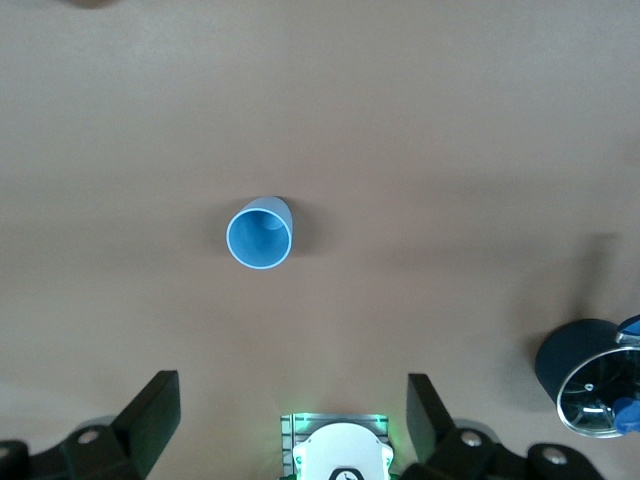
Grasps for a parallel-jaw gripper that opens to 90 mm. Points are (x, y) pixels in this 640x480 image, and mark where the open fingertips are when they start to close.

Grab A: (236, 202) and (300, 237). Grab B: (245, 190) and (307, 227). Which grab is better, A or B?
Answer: A

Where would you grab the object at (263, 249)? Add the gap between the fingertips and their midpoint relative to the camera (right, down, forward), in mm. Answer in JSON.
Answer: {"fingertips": [[237, 205], [298, 233]], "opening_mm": 90, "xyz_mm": [-74, -30, 526]}

